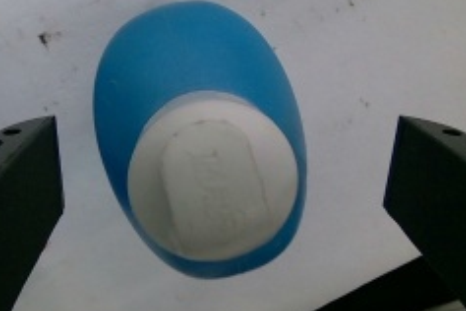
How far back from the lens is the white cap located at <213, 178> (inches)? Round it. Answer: 3in
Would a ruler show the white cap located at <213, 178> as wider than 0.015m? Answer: yes
